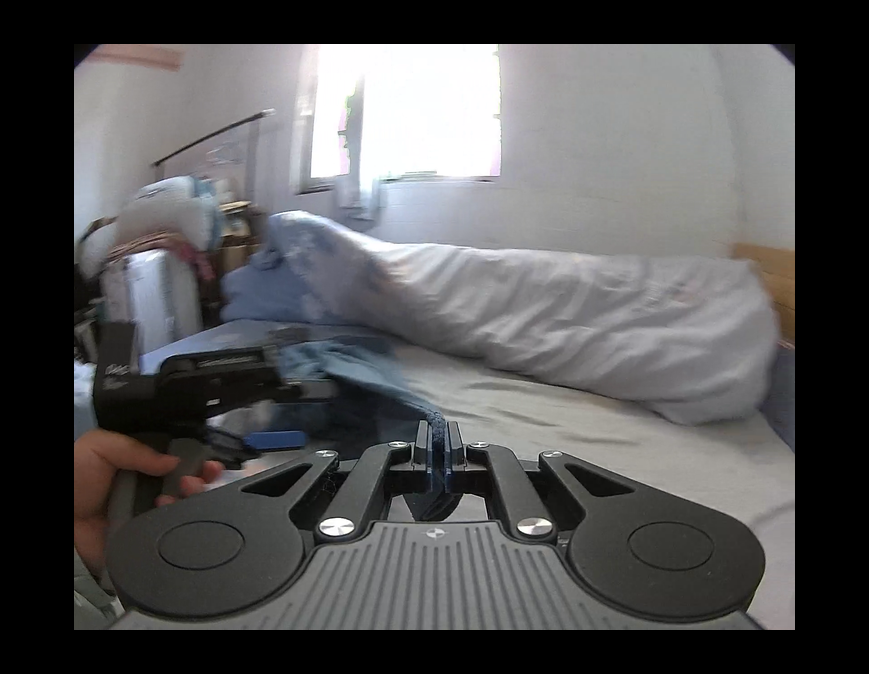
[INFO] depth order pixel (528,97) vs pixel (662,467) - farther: Pixel (528,97)
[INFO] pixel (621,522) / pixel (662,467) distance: 444 mm
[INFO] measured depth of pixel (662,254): 1077 mm
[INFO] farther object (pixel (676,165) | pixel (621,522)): Pixel (676,165)
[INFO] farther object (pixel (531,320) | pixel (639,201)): Pixel (639,201)
